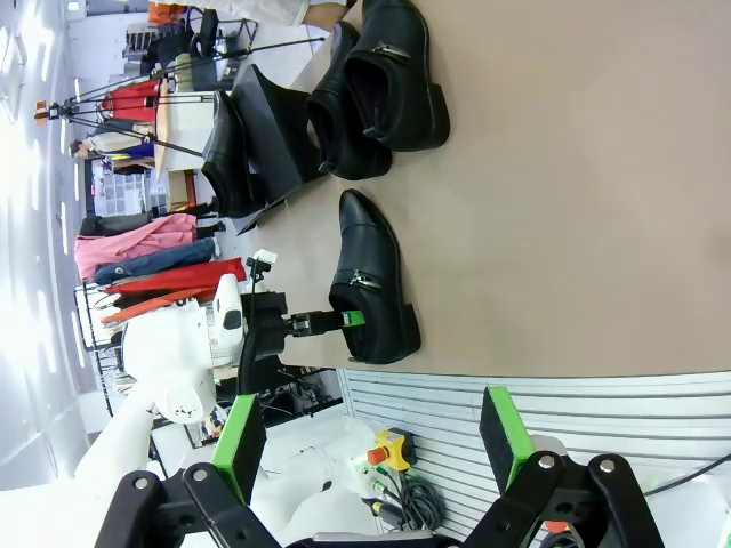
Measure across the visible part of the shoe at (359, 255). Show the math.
Actual size: about 27.1 cm
Endpoints: (344, 192), (386, 364)
Size in the image = sqrt((386 - 344)^2 + (364 - 192)^2) = 177 px
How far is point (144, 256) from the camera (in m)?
1.847
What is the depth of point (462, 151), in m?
0.466
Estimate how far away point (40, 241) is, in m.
3.824
